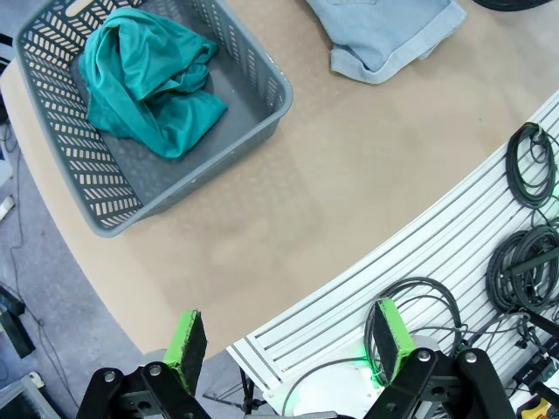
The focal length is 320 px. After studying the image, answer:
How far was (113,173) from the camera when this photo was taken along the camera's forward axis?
0.354 metres

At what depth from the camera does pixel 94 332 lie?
4.264ft

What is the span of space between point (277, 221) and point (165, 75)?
21.7 cm

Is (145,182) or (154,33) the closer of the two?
(154,33)

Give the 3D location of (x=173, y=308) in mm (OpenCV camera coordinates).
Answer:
(-141, 131, 395)

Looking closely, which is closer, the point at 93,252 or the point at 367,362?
the point at 93,252

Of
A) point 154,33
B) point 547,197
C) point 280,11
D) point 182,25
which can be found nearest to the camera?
point 154,33

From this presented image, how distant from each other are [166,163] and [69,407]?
191.9 centimetres

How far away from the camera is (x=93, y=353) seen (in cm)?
130.7

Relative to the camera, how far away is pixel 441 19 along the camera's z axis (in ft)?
1.092

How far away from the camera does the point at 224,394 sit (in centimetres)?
135.0

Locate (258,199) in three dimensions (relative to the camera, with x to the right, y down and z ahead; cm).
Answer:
(-2.5, -1.4, 38.7)

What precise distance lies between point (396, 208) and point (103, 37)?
0.388 meters

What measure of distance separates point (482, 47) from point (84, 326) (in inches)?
70.70

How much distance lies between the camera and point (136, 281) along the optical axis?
1.286 ft

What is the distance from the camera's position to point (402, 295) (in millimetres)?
540

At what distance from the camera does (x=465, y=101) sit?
38.2 centimetres

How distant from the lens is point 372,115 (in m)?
0.382

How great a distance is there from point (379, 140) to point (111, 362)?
5.230 ft

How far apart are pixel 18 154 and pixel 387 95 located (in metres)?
1.735

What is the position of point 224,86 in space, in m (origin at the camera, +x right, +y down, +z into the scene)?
(-0.067, -0.156, 0.375)

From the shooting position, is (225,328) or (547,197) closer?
(225,328)

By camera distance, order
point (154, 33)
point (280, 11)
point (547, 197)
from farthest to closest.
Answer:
1. point (547, 197)
2. point (280, 11)
3. point (154, 33)
